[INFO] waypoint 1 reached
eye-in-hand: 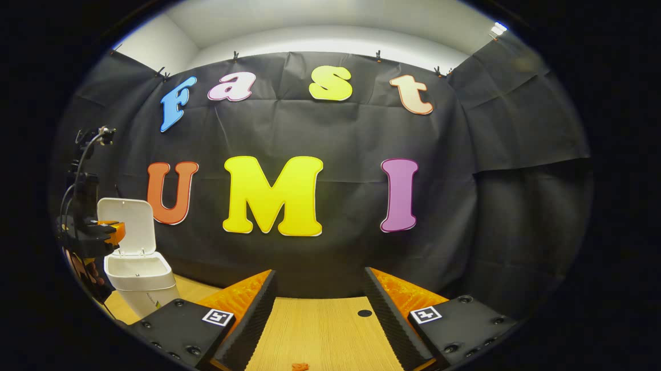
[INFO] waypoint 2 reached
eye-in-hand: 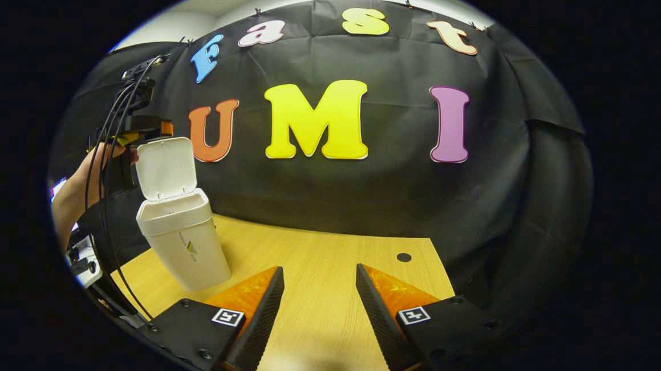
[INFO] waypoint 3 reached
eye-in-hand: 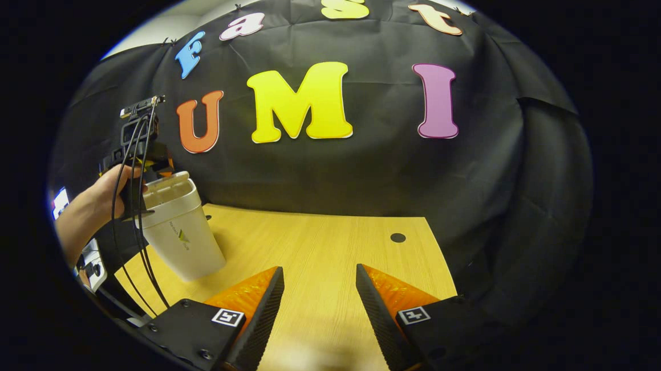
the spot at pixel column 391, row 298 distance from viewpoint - 85mm.
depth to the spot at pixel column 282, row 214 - 739mm.
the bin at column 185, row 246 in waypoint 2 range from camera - 305mm.
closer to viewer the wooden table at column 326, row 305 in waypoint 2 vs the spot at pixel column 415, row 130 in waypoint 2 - The wooden table at column 326, row 305 in waypoint 2.
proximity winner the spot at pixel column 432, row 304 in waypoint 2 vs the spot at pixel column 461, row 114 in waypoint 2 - The spot at pixel column 432, row 304 in waypoint 2.
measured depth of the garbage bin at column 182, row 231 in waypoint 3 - 321mm.
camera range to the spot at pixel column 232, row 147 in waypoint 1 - 600mm.
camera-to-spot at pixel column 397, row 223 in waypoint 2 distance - 643mm.
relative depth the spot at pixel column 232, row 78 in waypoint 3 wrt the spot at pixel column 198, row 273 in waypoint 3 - 157mm.
